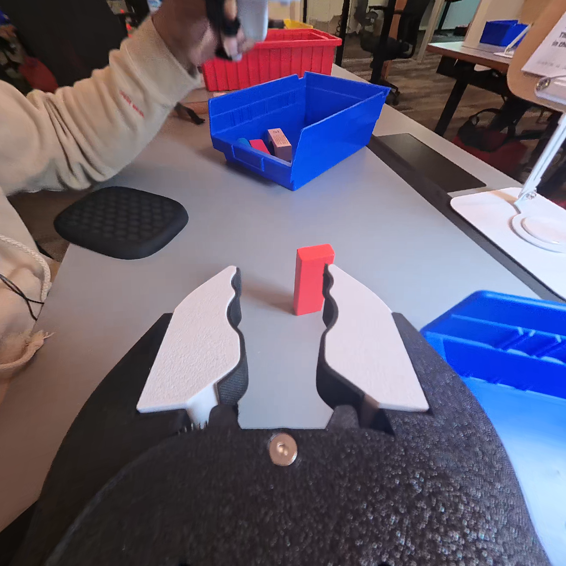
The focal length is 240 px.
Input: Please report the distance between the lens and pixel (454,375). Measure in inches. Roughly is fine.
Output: Approximately 3 in
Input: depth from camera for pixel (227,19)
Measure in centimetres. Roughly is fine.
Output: Approximately 23 cm
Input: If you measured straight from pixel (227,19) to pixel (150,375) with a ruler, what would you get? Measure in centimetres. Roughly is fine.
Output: Approximately 33 cm
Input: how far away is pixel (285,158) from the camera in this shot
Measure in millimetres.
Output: Approximately 482 mm
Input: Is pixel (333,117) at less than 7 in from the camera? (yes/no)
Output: No
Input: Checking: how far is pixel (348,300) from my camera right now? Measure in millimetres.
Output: Approximately 99 mm
